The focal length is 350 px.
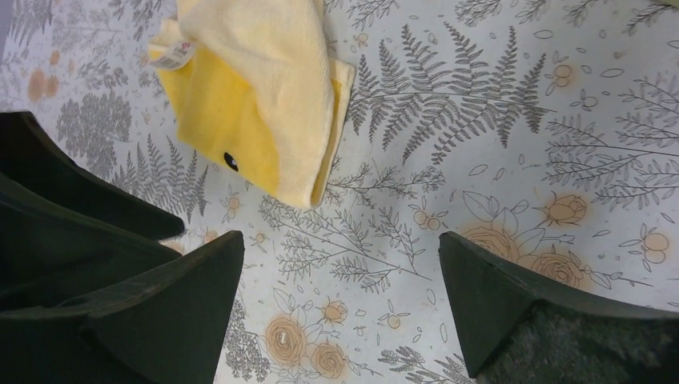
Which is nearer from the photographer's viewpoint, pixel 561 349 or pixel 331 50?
pixel 561 349

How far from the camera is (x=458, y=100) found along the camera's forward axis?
234 mm

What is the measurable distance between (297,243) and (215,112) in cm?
13.6

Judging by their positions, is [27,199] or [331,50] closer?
[27,199]

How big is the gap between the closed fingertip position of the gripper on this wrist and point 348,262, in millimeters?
120

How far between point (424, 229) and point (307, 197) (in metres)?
0.09

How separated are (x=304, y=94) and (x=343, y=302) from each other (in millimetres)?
166

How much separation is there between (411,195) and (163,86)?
0.27m

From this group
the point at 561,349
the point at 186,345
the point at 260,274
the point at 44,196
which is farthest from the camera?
the point at 260,274

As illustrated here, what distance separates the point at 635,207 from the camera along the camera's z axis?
191 mm

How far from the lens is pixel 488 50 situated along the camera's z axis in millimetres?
228

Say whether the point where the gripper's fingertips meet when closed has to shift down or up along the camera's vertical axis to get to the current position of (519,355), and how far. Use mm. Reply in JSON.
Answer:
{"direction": "down", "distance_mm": 21}

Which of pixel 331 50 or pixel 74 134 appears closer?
pixel 331 50

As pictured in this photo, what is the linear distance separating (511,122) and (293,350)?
0.23m

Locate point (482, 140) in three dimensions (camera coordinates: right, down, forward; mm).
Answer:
(92, -37, 227)

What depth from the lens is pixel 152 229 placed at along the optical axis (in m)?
0.24

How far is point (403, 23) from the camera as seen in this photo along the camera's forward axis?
253mm

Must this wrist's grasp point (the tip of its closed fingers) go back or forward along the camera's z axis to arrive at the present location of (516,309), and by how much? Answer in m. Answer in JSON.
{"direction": "back", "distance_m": 0.066}

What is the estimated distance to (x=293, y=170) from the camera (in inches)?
10.65

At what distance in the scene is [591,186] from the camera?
0.656 feet

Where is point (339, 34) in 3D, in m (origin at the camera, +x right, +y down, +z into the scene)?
(-0.003, -0.129, 0.276)

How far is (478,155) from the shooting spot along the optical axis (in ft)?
0.75

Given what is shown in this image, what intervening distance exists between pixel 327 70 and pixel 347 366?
0.23 meters

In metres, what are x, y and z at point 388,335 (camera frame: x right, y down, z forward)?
(0.033, 0.100, 0.248)

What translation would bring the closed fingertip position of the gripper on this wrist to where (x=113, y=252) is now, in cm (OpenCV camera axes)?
(-11.5, 1.1, 2.4)

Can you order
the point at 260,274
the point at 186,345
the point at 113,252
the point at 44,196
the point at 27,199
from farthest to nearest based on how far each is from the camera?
the point at 260,274 → the point at 44,196 → the point at 113,252 → the point at 27,199 → the point at 186,345

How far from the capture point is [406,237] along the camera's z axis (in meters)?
0.25
